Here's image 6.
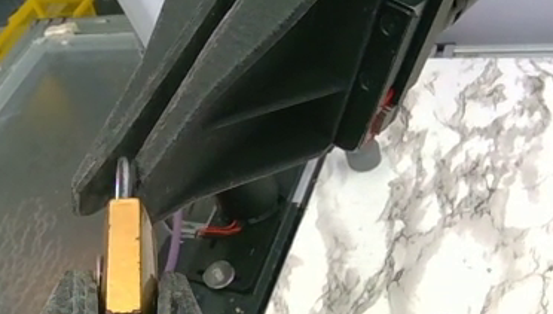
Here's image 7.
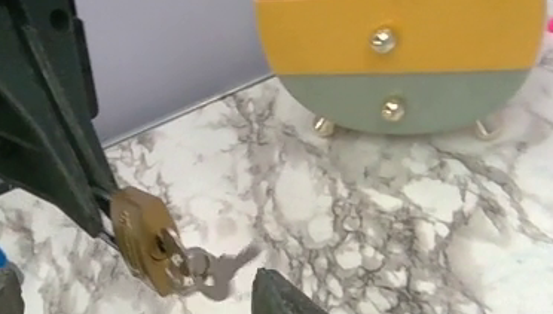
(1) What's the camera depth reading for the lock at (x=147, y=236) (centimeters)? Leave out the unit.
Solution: 18.6
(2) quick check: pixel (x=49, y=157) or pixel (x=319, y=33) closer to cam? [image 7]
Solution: pixel (x=49, y=157)
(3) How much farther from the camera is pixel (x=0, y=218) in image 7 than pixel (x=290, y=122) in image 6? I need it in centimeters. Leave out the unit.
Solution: 52.2
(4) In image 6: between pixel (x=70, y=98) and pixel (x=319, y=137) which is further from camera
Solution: pixel (x=70, y=98)
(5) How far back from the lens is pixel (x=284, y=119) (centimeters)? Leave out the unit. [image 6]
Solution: 19.6
